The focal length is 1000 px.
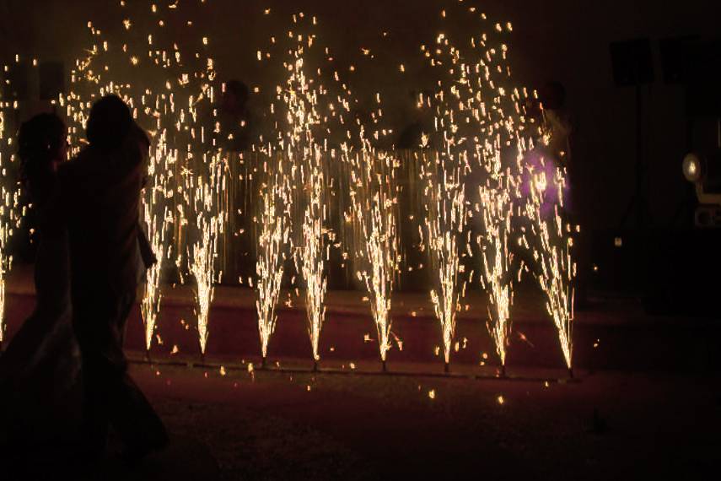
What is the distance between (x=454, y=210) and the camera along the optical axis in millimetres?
8992

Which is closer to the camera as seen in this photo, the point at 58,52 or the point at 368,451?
the point at 368,451

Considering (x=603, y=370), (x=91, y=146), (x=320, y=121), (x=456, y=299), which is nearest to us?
(x=91, y=146)

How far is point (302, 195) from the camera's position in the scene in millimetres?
9070

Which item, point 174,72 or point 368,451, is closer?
point 368,451

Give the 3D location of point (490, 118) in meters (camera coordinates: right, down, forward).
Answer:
(1.32, -1.24, 10.12)

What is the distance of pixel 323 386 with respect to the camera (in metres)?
6.57

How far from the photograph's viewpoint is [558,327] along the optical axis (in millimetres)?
7176

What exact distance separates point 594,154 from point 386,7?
291 centimetres

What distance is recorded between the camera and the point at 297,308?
7730 mm

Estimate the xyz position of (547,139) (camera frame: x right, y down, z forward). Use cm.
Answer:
(151, -82, 806)

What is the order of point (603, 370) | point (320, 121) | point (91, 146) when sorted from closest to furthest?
point (91, 146) < point (603, 370) < point (320, 121)

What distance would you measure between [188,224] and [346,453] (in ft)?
15.1

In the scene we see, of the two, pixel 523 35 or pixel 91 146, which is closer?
pixel 91 146

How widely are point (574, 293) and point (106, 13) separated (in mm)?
7033

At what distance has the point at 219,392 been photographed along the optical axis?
21.1 ft

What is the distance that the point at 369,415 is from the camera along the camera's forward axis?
5832 mm

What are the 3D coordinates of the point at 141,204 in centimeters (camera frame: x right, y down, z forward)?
(-114, -19, 519)

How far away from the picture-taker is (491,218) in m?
8.91

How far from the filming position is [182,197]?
364 inches

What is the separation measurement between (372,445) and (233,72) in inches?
291

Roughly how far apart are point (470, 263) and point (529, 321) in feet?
6.41

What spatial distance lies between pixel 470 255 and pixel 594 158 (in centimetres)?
262
